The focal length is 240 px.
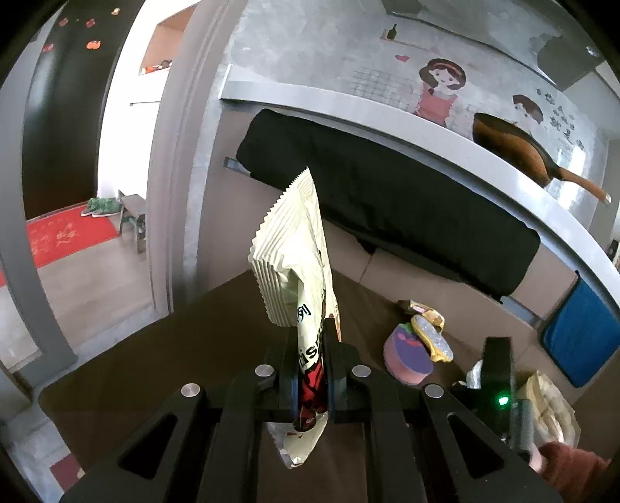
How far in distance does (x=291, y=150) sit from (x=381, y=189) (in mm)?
195

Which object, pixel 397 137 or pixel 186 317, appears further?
pixel 397 137

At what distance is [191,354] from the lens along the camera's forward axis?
8.80 inches

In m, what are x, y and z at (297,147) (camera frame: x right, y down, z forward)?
(-0.026, -0.224, 0.434)

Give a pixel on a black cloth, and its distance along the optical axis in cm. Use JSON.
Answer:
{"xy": [387, 201], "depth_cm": 39.2}

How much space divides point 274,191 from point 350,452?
0.51 m

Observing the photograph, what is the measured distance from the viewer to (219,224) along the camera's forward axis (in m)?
0.64

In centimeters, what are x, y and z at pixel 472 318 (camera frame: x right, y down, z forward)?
(33.2, 11.8, 39.9)

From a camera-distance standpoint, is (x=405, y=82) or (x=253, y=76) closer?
(x=253, y=76)

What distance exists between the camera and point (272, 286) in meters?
0.08

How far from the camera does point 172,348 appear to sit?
21.9 centimetres

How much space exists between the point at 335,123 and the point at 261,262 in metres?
0.45

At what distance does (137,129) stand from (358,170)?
3.763ft

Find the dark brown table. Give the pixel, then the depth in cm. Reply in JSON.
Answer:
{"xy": [162, 348], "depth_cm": 21.3}

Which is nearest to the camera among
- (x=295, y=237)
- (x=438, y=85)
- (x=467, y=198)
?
(x=295, y=237)

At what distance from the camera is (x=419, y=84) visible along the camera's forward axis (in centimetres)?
70.3

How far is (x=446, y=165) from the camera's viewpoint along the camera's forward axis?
0.35 meters

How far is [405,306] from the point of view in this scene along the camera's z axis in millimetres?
417

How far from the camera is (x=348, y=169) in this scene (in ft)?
1.33
